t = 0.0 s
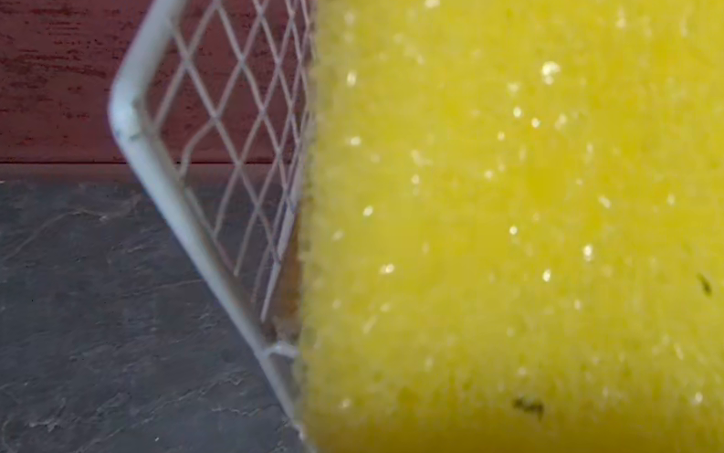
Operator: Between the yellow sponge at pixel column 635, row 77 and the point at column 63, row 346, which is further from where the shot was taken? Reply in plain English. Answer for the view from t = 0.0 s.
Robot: Comparing the yellow sponge at pixel column 635, row 77 and the point at column 63, row 346, the more distant object is the point at column 63, row 346.
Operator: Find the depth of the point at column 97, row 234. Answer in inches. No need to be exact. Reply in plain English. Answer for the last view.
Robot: The depth of the point at column 97, row 234 is 26 inches.
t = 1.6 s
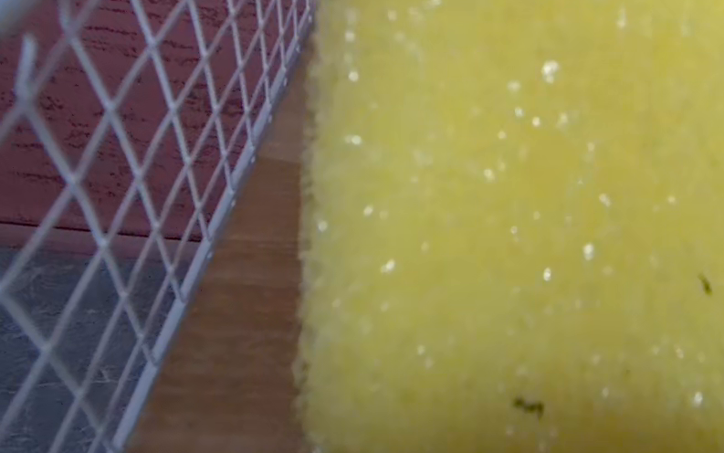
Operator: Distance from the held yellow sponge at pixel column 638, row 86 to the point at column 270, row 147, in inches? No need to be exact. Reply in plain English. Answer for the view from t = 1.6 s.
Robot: A string stretched from the point at column 270, row 147 to the held yellow sponge at pixel column 638, row 86 would measure 4 inches.
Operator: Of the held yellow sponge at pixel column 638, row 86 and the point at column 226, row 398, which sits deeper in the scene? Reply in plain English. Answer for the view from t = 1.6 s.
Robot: Depth comparison of the held yellow sponge at pixel column 638, row 86 and the point at column 226, row 398: the farther is the point at column 226, row 398.
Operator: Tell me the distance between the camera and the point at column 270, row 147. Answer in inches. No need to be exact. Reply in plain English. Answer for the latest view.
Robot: The distance between the camera and the point at column 270, row 147 comes out to 6 inches.
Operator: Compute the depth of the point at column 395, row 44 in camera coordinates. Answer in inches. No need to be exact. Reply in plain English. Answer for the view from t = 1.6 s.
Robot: The depth of the point at column 395, row 44 is 2 inches.
